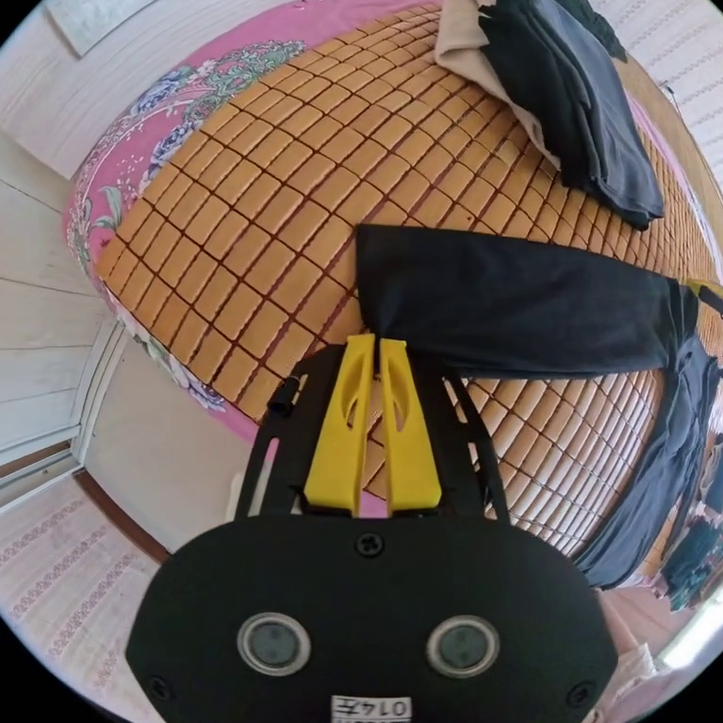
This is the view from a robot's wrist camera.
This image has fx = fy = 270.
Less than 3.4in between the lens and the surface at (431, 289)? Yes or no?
No.
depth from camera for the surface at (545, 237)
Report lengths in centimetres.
Depth: 22.9cm.
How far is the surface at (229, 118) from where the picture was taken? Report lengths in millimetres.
The depth is 186mm.
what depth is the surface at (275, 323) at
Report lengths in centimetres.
About 21.3cm from the camera.
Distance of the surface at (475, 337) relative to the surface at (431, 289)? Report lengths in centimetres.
Roughly 5.8cm in a straight line.
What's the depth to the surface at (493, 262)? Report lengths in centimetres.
It's roughly 21.6cm from the lens.
